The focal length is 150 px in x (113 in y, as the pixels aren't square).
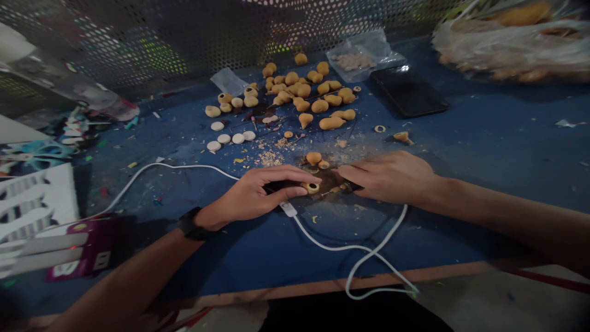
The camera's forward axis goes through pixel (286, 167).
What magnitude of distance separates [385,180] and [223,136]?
0.949ft

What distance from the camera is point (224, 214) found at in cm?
17.7

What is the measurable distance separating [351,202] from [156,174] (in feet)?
1.20

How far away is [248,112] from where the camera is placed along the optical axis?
0.32 metres

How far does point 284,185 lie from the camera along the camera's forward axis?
243mm

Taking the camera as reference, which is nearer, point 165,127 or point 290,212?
point 290,212

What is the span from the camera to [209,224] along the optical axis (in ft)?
0.59

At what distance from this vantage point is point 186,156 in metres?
0.30

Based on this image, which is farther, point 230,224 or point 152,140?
point 152,140

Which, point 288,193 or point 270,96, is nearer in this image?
point 288,193

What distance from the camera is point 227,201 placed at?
0.598 ft

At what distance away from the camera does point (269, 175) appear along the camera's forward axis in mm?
176

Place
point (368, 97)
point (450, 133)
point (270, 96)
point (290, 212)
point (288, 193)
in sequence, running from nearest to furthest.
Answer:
point (288, 193), point (290, 212), point (450, 133), point (368, 97), point (270, 96)

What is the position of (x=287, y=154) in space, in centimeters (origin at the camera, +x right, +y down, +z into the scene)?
(0.2, -3.2, 26.4)

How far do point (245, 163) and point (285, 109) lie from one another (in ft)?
0.58

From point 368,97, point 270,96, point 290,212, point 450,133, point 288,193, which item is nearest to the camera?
point 288,193

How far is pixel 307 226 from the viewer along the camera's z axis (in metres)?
0.21

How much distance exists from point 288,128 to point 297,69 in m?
0.24

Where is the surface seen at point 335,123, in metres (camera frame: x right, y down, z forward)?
(0.088, -0.105, 0.261)

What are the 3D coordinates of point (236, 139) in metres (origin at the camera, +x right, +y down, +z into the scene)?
(-0.098, -0.073, 0.285)

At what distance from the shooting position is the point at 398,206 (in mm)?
207

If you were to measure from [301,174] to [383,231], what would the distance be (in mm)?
152

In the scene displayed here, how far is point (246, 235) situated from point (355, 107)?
0.36m
